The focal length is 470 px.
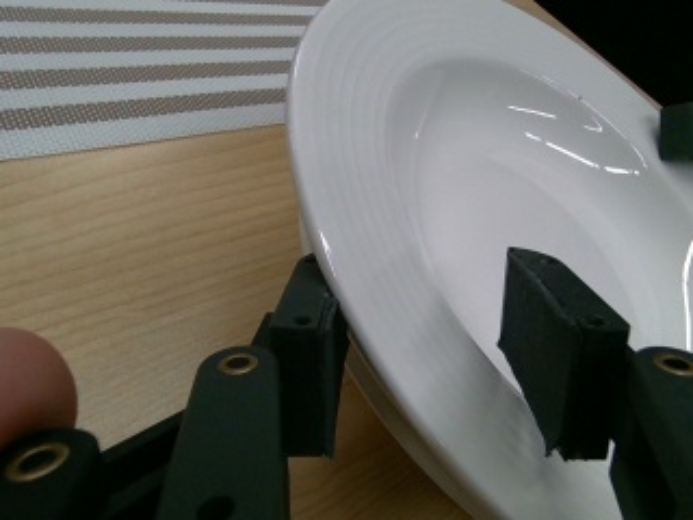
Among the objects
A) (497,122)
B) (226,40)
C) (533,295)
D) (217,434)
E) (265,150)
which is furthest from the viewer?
(226,40)

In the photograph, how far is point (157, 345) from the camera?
14.3 cm

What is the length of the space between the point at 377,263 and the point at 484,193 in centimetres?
10.3

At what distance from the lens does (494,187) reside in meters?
0.182

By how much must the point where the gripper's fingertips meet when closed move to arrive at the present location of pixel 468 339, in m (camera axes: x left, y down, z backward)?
(-0.005, 0.008, 0.023)

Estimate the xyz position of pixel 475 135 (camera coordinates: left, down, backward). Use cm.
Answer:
(-5.1, -4.9, -18.2)

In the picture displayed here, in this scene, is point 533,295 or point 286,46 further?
point 286,46

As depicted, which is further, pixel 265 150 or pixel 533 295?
pixel 265 150

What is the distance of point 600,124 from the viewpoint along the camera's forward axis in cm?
19.3

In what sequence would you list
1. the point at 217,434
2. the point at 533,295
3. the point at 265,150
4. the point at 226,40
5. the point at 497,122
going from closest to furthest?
the point at 217,434
the point at 533,295
the point at 497,122
the point at 265,150
the point at 226,40

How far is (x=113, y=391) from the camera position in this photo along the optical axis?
132 mm

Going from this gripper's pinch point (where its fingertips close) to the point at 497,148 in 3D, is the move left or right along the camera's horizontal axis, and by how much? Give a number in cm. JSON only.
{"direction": "right", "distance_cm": 4.2}

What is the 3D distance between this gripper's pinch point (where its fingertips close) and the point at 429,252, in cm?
3.8

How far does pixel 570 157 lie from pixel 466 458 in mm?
164

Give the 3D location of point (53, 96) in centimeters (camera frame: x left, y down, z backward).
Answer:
(11.3, -6.3, -19.1)

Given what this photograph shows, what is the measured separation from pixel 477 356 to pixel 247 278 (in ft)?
0.324

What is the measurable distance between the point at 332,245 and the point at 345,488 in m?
0.082

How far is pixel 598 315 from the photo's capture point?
70 mm

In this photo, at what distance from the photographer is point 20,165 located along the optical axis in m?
0.167

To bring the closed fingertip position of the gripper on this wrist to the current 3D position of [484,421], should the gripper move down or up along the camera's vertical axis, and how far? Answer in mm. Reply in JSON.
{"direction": "down", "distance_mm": 21}

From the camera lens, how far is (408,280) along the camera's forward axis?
9.1 centimetres

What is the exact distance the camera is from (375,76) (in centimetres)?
13.0

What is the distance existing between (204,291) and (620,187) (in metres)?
0.176

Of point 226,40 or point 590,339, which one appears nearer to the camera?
point 590,339

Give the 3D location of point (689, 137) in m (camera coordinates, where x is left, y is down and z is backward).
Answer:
(-0.145, -0.052, -0.186)

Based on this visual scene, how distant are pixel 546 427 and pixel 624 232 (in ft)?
0.498

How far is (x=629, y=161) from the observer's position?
19.4cm
